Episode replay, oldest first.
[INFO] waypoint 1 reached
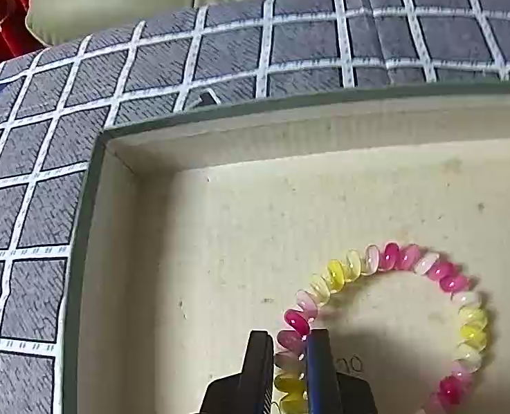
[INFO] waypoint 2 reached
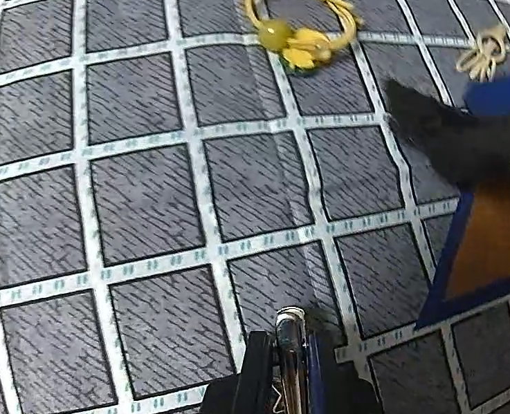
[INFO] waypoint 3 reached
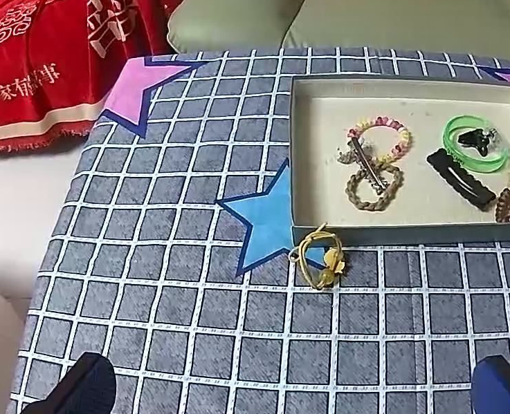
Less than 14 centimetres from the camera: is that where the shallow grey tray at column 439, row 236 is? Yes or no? No.
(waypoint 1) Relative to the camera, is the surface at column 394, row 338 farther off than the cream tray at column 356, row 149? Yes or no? No.
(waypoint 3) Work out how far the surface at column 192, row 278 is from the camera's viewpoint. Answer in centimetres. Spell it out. Twenty-three centimetres.
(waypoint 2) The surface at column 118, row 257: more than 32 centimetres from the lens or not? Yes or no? No.
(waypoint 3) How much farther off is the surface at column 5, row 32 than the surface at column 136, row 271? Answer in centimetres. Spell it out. Sixty-four centimetres.
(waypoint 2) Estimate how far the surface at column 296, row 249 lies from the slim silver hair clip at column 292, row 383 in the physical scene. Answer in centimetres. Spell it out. Five centimetres.
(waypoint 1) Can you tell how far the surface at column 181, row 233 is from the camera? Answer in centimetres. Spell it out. Sixteen centimetres.
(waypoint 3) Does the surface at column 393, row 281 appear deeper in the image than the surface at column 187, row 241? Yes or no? No.
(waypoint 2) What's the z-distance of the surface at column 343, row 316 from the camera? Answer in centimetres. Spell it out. Fourteen centimetres.
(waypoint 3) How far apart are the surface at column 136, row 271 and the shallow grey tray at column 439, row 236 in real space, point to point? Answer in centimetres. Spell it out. Seventeen centimetres.
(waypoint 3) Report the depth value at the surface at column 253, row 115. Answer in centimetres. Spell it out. Thirty centimetres.
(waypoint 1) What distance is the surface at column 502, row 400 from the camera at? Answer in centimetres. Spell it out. Eleven centimetres.
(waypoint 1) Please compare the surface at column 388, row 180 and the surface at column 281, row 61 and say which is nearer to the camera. The surface at column 388, row 180.
